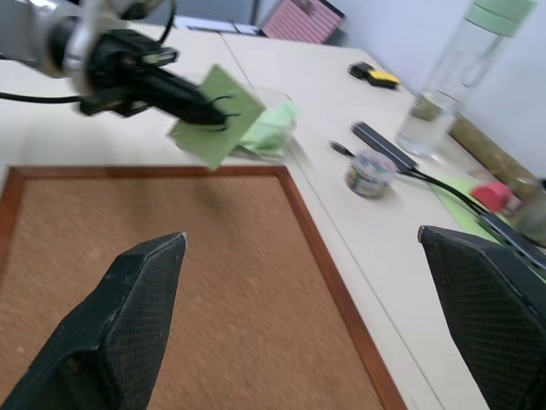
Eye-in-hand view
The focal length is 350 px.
deeper object, the spot at pixel (x=530, y=240) vs the spot at pixel (x=137, y=217): The spot at pixel (x=530, y=240)
the spot at pixel (x=284, y=208) depth (from camera): 38 centimetres
the spot at pixel (x=39, y=42) distance to camera: 26 centimetres
